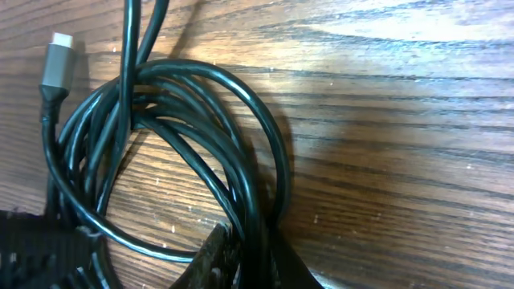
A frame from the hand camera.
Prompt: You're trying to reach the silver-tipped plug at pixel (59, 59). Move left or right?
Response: left

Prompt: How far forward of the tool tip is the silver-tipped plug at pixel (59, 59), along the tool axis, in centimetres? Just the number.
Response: 5.4

